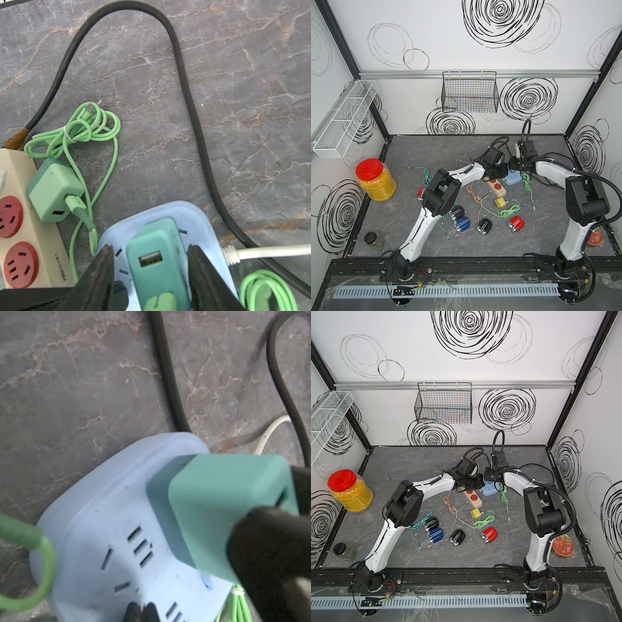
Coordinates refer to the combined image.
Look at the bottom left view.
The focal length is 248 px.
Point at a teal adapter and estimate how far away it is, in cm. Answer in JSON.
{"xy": [211, 507], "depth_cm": 7.7}
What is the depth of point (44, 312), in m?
0.103
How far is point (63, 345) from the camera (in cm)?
10.9
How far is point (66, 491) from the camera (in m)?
0.107
